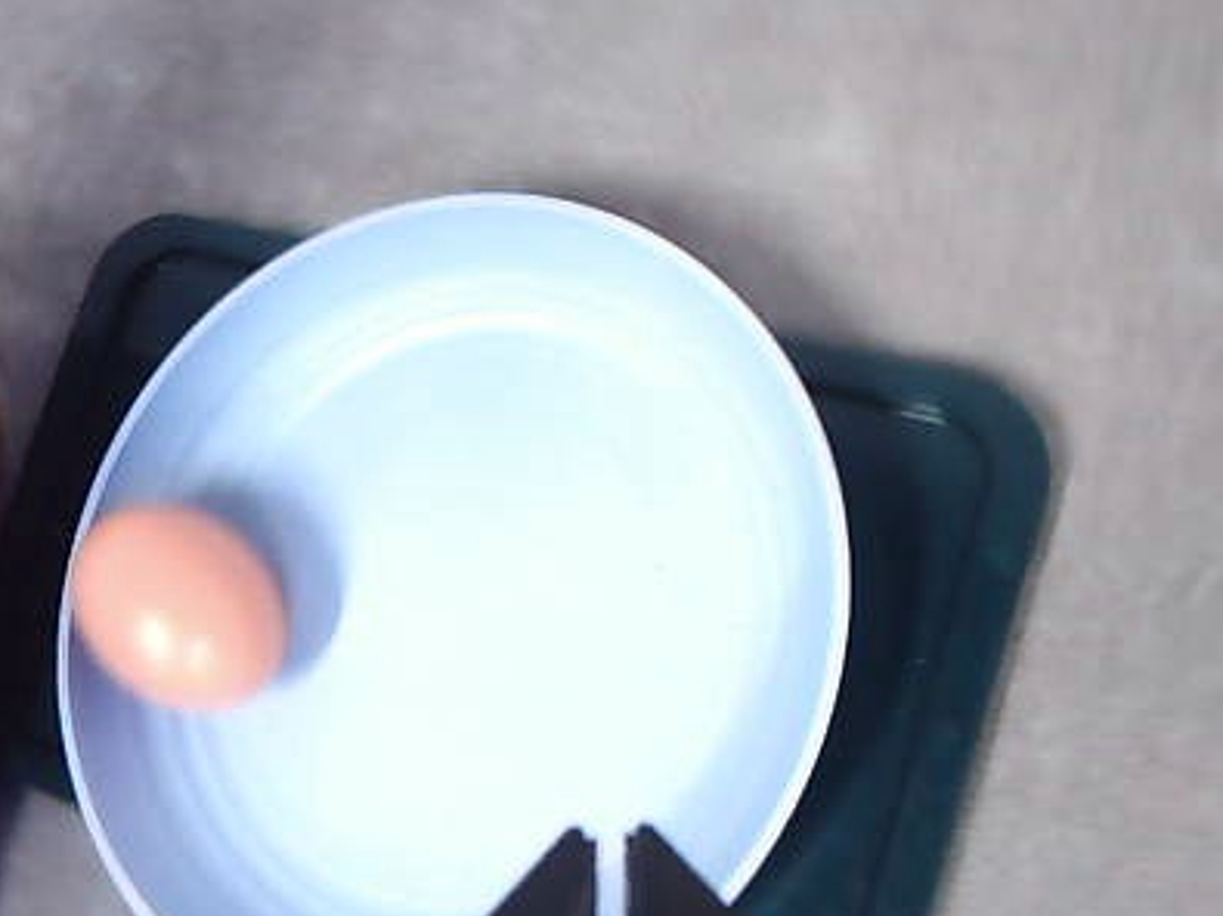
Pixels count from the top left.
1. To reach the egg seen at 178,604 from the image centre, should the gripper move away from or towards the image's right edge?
away from
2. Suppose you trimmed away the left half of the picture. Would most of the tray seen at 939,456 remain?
yes
